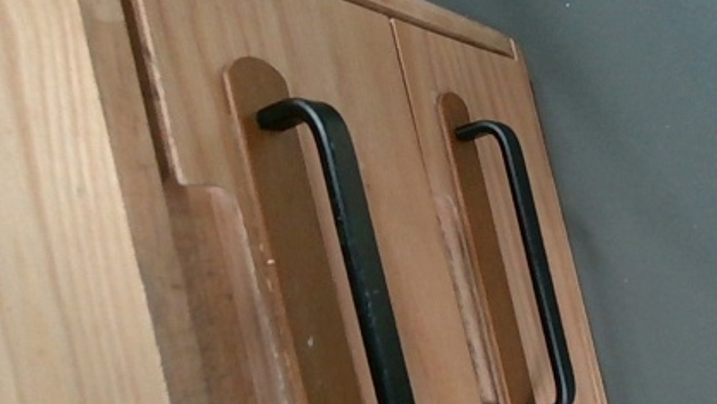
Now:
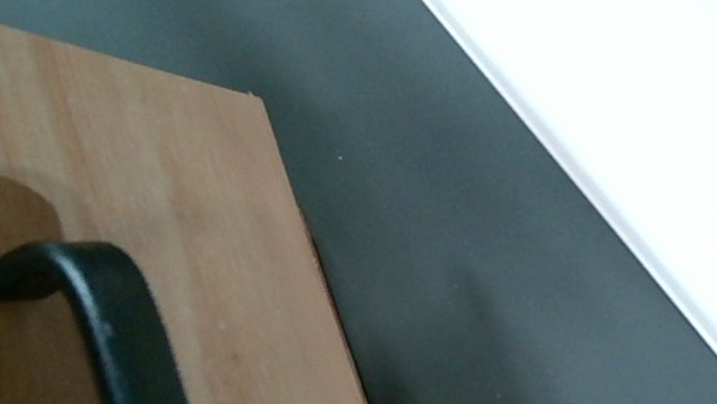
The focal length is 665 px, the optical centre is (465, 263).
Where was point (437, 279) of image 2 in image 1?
[650, 121]
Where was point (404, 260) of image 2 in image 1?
[620, 103]
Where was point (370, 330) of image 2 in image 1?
[576, 165]
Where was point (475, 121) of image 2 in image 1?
out of view
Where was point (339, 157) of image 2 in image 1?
[567, 5]
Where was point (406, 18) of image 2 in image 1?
out of view
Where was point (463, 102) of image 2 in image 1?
out of view
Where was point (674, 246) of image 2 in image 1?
out of view
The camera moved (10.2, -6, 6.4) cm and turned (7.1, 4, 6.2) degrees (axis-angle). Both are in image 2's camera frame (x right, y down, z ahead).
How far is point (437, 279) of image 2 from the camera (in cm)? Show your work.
In image 1: (650, 121)
Lens distortion: small
Without the rotation = (650, 121) rotated by (-7.1, -4, -6.2) degrees = (586, 191)
Parallax in x = 586 - 437 = 149 px
Pixels from centre = 586 - 465 = 121 px
Depth = (focal length · move right - pixels from centre · move ahead) / parallax = (665 · 10.2 - 121 · 6.4) / 149 = (6783 - 774.4) / 149 = 6008.6 / 149 = 40.3 cm
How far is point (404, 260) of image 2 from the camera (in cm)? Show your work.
In image 1: (620, 103)
Lens distortion: small
Without the rotation = (620, 103) rotated by (-7.1, -4, -6.2) degrees = (556, 177)
Parallax in x = 556 - 404 = 152 px
Pixels from centre = 556 - 465 = 91 px
Depth = (focal length · move right - pixels from centre · move ahead) / parallax = (665 · 10.2 - 91 · 6.4) / 152 = (6783 - 582.4) / 152 = 6200.6 / 152 = 40.8 cm
